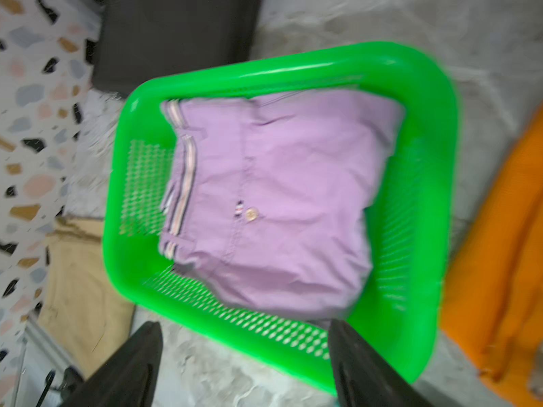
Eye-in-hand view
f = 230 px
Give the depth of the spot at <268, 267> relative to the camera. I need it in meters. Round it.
0.27 m
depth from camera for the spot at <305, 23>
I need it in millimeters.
321 mm
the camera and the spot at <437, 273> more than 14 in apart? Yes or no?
no
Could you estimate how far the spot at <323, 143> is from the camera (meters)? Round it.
0.23 m
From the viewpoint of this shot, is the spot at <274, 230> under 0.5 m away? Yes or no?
yes
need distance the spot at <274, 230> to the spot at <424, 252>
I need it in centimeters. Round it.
14 cm
